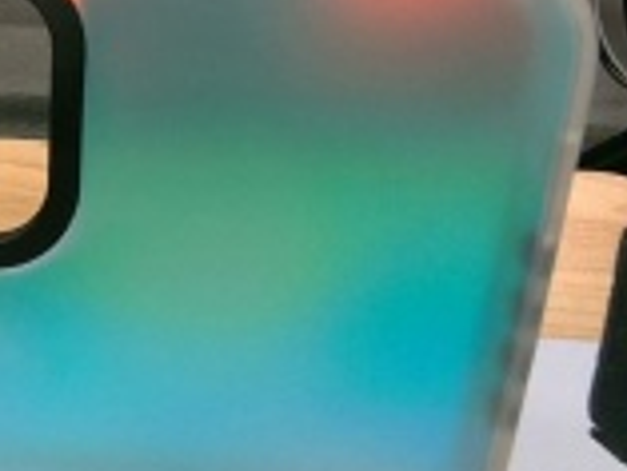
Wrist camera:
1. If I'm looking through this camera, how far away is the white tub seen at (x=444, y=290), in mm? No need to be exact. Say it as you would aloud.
No white tub visible
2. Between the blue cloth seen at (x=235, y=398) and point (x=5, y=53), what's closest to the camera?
Not in the image
